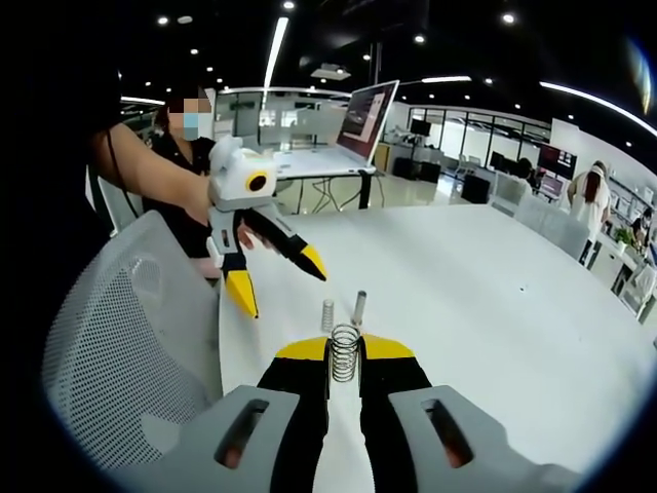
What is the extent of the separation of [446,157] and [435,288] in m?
6.03

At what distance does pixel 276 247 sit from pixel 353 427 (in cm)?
22.8

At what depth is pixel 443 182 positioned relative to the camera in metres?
4.92

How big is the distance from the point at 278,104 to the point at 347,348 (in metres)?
5.94

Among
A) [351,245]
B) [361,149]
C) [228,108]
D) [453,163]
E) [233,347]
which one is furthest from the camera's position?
[453,163]

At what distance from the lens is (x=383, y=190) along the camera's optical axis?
3.79 m

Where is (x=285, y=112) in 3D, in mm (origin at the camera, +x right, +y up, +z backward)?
(-1326, 3293, -4719)

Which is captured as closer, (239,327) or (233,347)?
(233,347)

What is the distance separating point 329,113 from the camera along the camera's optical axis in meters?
4.93

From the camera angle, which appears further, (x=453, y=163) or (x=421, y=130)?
(x=453, y=163)

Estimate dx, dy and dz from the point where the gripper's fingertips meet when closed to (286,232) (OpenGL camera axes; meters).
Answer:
(-0.066, 0.073, -0.135)

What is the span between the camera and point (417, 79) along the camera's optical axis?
409.2 centimetres

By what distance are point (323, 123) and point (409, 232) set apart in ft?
17.70

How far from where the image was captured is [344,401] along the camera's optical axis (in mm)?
190

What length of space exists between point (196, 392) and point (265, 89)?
611.3 cm

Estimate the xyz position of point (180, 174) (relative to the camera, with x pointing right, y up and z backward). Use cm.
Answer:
(-21.5, 9.2, -22.8)

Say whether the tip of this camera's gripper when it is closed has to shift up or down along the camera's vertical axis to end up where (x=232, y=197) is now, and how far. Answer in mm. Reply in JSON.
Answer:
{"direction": "up", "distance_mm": 111}

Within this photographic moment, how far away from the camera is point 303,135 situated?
5007 millimetres

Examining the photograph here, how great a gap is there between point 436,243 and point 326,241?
28.5cm

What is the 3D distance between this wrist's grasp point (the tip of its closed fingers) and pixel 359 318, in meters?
0.17

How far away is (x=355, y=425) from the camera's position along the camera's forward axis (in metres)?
0.16

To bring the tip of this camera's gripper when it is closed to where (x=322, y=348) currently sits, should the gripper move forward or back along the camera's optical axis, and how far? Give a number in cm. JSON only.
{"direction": "back", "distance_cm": 3.2}

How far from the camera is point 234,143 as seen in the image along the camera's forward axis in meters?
0.21

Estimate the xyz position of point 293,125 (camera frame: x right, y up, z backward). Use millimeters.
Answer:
(-1140, 2944, -4876)

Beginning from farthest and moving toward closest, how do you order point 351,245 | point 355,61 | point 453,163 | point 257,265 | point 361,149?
1. point 453,163
2. point 355,61
3. point 361,149
4. point 351,245
5. point 257,265

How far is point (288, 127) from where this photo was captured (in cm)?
486.8

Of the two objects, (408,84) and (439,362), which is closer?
(439,362)
